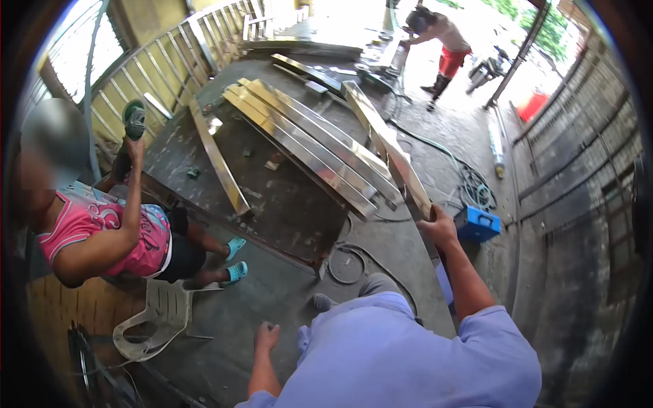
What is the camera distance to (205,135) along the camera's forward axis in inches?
32.27

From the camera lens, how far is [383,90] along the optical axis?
3.316 feet

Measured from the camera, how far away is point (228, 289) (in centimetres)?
129.0

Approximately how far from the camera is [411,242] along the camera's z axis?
55.82 inches

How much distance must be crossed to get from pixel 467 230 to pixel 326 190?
48.30 inches

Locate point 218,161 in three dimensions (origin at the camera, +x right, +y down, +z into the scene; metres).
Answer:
(-0.473, -0.192, 0.779)

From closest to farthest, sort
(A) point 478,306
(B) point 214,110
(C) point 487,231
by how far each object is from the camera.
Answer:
(A) point 478,306, (B) point 214,110, (C) point 487,231

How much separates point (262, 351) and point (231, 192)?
0.564m

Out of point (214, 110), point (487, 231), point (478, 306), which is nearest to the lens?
point (478, 306)

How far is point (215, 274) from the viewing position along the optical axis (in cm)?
120.2

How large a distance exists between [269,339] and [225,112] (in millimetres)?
1091

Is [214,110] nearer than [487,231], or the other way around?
[214,110]

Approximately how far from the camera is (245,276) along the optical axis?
1.340m

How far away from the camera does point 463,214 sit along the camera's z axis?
4.391 ft

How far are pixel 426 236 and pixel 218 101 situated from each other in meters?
1.277

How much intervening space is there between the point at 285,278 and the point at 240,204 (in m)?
0.792

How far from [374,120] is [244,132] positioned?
0.602 metres

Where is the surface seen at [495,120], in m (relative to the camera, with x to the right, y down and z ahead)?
(2.292, -1.217, 2.054)

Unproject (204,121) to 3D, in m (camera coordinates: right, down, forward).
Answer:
(-0.656, -0.444, 0.874)

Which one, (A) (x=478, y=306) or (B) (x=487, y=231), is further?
(B) (x=487, y=231)

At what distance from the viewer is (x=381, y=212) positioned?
1503 mm

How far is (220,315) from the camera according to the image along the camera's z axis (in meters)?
1.200
